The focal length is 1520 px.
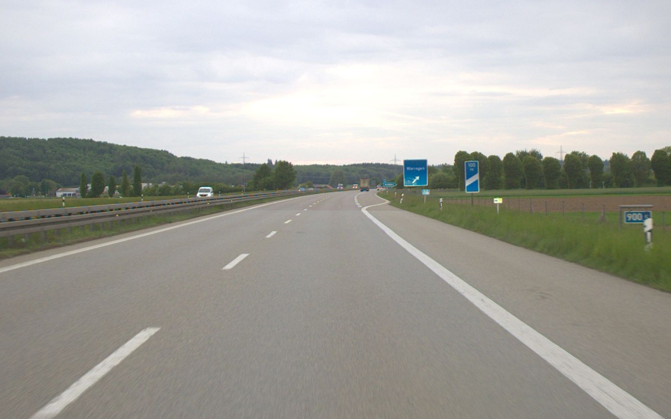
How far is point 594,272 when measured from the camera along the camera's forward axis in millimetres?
26340

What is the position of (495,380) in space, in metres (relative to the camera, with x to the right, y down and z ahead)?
(1.24, 1.32, 11.77)

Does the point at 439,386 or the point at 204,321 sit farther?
the point at 204,321

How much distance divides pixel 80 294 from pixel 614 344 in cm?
834

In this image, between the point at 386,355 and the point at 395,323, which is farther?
the point at 395,323

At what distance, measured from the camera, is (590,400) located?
35.2ft

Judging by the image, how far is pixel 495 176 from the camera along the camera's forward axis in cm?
7237

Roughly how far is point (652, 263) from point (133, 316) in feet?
37.2

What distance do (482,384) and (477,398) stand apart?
732 mm

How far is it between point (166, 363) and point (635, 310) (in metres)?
7.67

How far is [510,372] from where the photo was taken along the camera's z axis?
12.2m

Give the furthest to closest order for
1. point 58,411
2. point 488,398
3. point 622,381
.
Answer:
point 622,381
point 488,398
point 58,411

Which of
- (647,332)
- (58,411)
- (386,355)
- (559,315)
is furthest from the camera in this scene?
(559,315)

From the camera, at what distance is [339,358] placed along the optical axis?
13152 millimetres

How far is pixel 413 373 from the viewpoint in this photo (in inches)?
477

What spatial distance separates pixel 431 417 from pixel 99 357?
410 centimetres

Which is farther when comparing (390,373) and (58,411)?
(390,373)

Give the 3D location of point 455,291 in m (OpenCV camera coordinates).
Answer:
(1.69, 1.16, 21.51)

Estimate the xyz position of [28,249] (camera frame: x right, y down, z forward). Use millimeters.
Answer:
(-6485, 833, 32028)

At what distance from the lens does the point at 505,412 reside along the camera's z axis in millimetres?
10068

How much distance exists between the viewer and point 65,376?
11.7 m

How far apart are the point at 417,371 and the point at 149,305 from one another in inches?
277

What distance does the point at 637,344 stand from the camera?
47.6 feet
